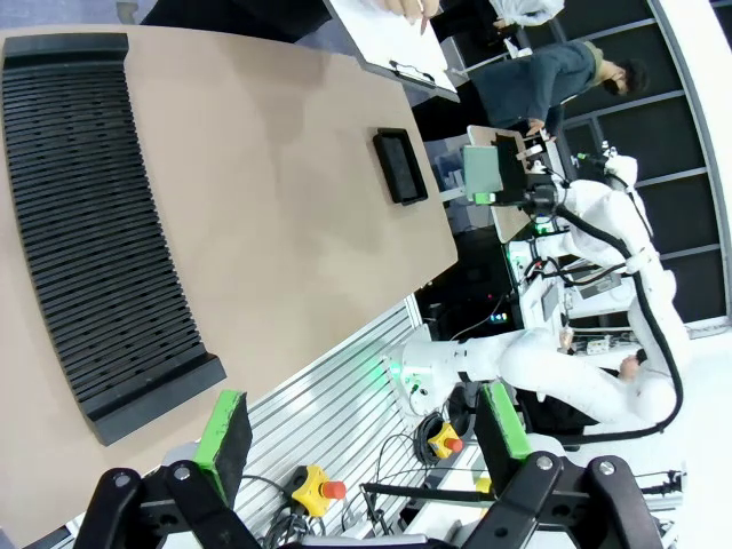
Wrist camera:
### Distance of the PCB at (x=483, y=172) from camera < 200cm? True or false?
True.

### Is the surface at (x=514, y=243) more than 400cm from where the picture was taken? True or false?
False.

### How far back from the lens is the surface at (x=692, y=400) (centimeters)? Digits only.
317.8

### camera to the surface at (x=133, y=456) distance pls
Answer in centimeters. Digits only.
40.0

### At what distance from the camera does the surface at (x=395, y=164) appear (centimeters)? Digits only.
96.5

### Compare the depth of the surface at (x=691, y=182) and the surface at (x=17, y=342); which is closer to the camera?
surface at (x=17, y=342)

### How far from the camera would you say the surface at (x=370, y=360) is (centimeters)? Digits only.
102.0

